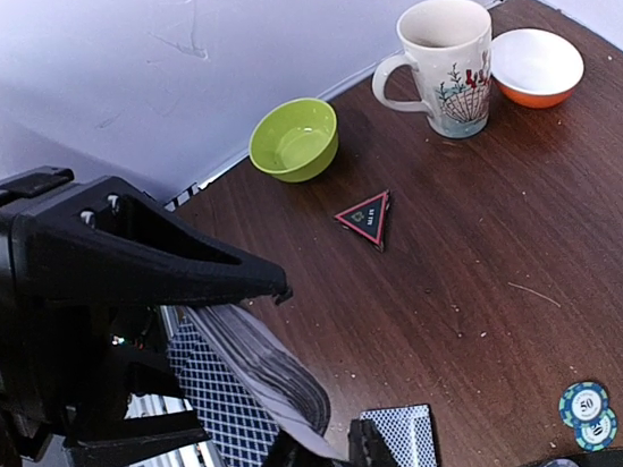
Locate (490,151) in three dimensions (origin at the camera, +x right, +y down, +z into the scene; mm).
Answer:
(199, -91, 390)

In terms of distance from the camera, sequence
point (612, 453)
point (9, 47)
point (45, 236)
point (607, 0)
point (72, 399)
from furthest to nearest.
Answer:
point (607, 0) → point (9, 47) → point (612, 453) → point (72, 399) → point (45, 236)

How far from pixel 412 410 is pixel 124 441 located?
0.266m

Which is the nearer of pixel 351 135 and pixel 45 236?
pixel 45 236

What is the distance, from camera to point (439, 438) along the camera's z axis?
290 millimetres

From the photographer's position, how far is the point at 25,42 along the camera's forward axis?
340 millimetres

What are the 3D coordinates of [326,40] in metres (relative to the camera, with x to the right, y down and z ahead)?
(0.020, -0.285, 0.520)

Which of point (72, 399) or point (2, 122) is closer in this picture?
point (72, 399)

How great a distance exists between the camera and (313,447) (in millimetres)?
77

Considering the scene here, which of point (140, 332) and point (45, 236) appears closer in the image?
point (45, 236)

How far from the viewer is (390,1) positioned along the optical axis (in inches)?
19.84

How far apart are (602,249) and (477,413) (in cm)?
19.5

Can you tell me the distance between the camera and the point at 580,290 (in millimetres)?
293

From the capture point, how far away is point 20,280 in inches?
3.12

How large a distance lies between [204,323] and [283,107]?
41.2 centimetres

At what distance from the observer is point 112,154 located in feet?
1.687

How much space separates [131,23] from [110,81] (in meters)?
0.083

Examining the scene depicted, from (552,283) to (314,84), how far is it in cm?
44.1

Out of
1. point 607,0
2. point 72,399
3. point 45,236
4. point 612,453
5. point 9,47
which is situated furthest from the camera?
point 607,0

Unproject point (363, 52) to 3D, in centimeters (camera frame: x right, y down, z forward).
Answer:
(8.1, -28.6, 56.0)

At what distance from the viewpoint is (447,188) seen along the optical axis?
0.392 meters

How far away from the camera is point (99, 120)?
46.6 centimetres

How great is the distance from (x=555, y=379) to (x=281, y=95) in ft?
1.691
